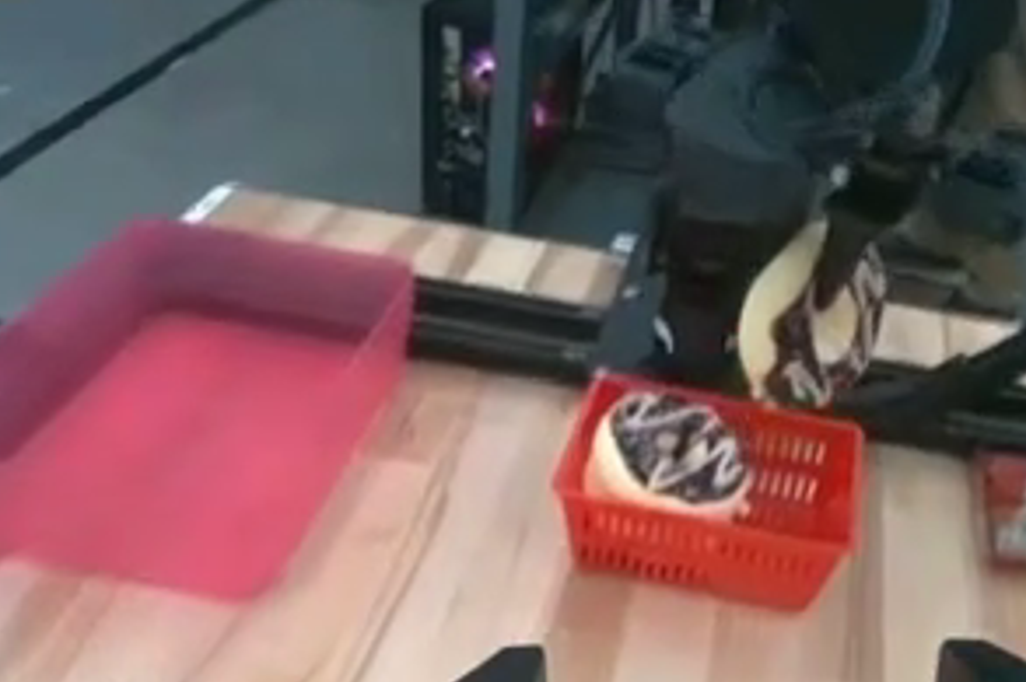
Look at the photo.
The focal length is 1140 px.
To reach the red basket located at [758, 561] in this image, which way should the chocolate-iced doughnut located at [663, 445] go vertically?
Down.

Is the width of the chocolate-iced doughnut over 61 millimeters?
Yes.

